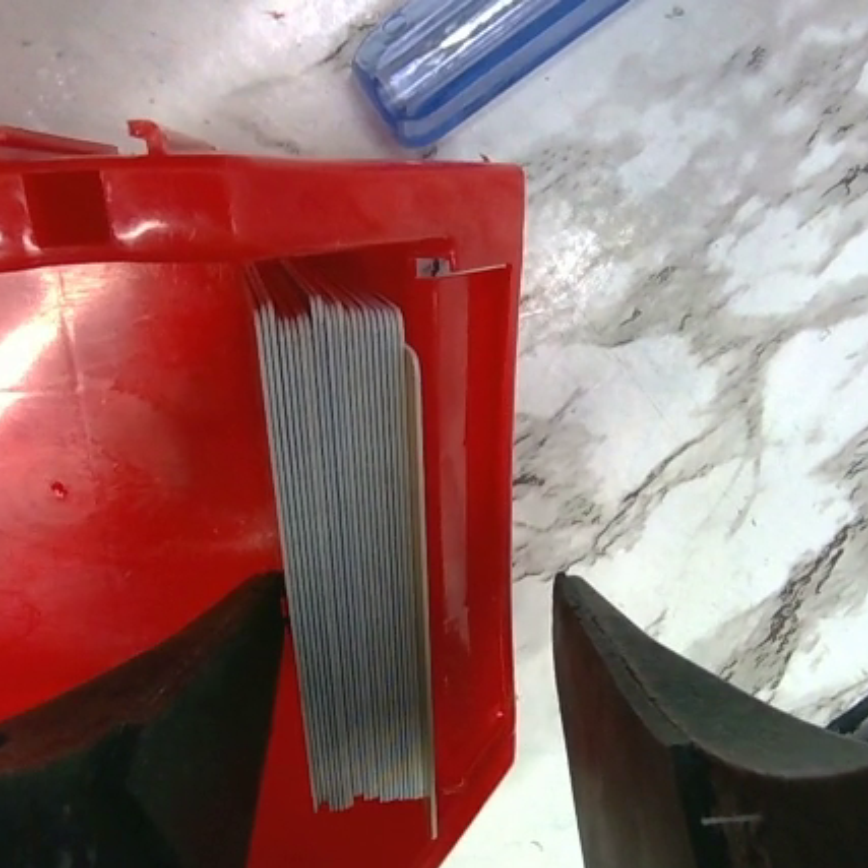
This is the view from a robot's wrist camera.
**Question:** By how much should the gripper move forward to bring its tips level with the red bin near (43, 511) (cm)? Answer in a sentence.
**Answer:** Moving straight along its axis, the tool tip reaches the level of the red bin near (43, 511) after 2.1 centimeters.

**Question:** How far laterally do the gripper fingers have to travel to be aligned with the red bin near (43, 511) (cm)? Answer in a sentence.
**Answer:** Measured sideways from the fingers, the position of the red bin near (43, 511) is 7.8 centimeters to the left.

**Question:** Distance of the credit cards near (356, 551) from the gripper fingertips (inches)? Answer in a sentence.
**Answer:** Distance from the claw tips to the credit cards near (356, 551) is estimated at 1.2 inches.

